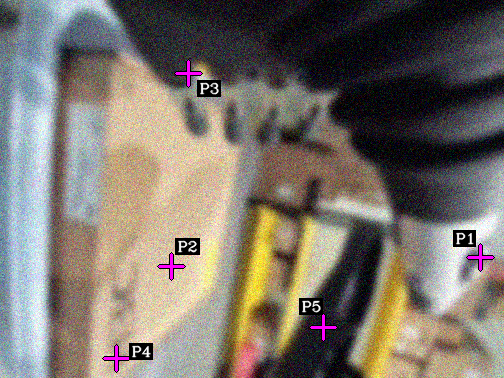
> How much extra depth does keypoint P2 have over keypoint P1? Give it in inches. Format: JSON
{"result_in": 11.2}
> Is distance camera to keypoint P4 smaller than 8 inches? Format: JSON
{"result": false}
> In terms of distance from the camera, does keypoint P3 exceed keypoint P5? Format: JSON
{"result": false}
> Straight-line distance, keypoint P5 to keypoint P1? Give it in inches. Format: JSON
{"result_in": 5.7}
